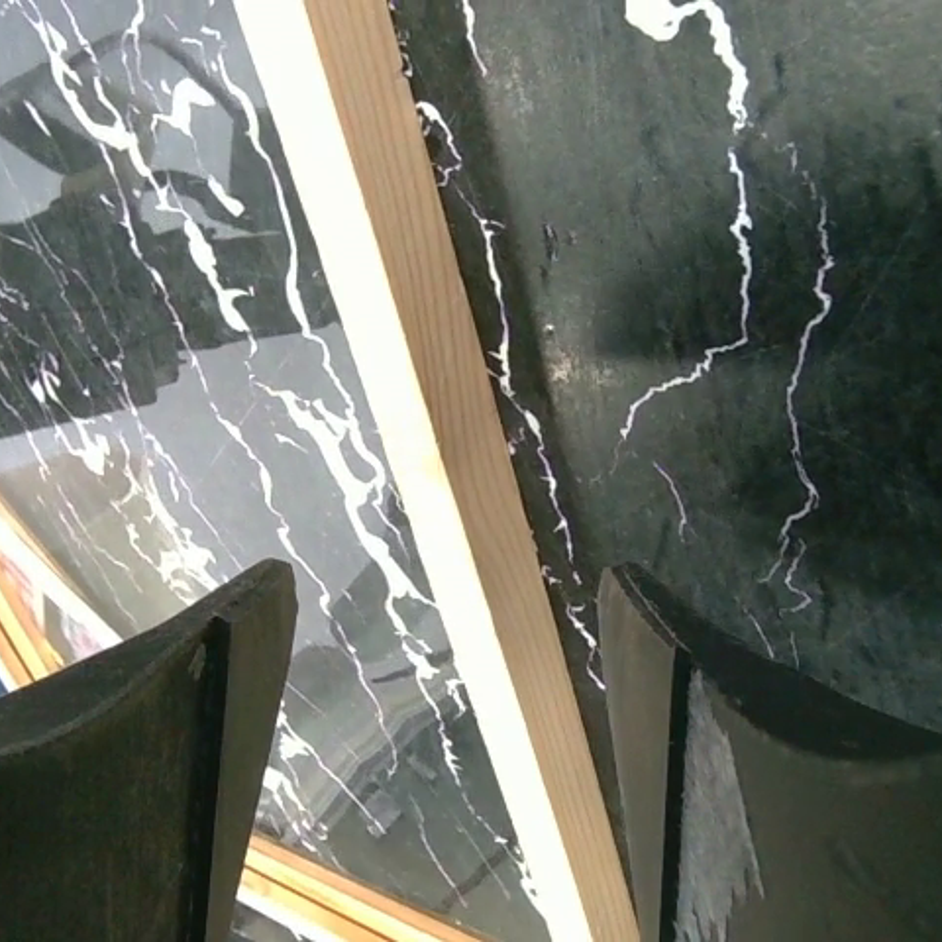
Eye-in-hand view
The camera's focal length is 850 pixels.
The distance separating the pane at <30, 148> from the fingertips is 175 millimeters.
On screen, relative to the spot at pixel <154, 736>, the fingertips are higher.
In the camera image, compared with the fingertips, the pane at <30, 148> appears higher.
